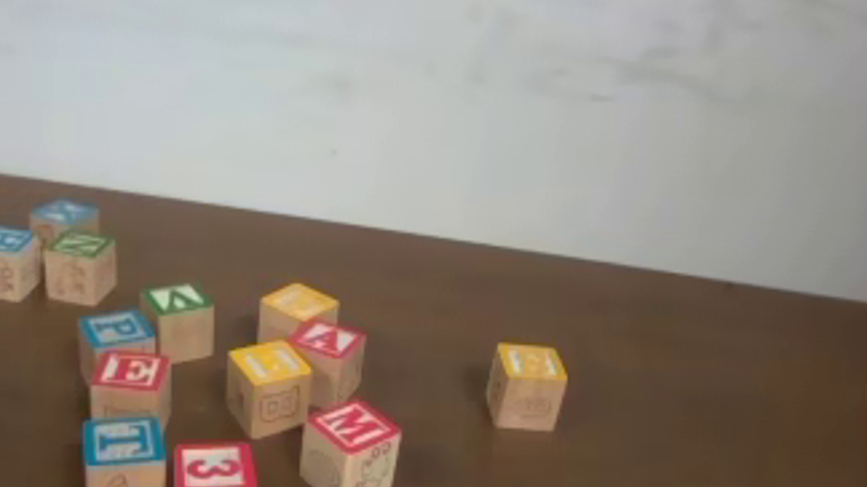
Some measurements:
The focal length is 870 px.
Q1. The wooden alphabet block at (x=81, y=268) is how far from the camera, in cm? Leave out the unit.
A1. 48.0

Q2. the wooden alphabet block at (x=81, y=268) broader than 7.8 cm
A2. no

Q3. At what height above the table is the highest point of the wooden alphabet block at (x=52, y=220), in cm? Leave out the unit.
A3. 3.4

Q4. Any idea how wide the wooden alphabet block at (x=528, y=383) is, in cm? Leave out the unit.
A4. 3.7

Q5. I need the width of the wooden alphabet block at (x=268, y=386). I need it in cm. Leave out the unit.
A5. 4.1

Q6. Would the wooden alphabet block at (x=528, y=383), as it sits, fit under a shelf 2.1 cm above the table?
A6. no

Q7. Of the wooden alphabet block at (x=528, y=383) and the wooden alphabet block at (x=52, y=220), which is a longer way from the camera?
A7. wooden alphabet block at (x=52, y=220)

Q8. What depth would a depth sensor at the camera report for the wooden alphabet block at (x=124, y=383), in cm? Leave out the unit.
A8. 37.6

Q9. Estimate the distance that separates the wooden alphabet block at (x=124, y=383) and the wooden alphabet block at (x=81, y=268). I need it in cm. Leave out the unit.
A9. 12.7

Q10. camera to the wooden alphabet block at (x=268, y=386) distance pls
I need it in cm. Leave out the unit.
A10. 39.1

